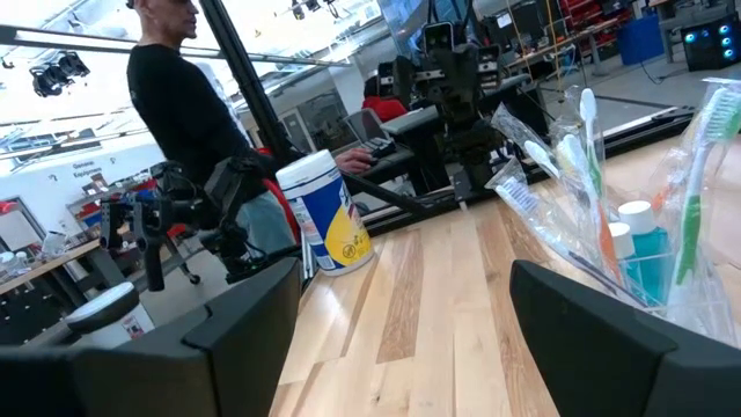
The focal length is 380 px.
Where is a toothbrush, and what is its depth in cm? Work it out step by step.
Position in the image: (574, 162)
Edge pixels: (564, 138), (616, 259)
Size in pixels = sqrt((616 - 564)^2 + (259 - 138)^2) = 132 px
Physical size ≈ 9.8 cm
Depth = focal length * physical size / size in pixels = 380 * 9.8 / 132 = 28.2 cm
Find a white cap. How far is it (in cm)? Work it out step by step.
Position in the image: (637, 213)
Edge pixels: (633, 202), (640, 232)
Size in pixels = sqrt((640 - 633)^2 + (232 - 202)^2) = 31 px
Physical size ≈ 2.6 cm
Depth = focal length * physical size / size in pixels = 380 * 2.6 / 31 = 31.9 cm
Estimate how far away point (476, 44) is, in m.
0.537
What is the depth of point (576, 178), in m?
0.287
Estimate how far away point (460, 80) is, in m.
0.509
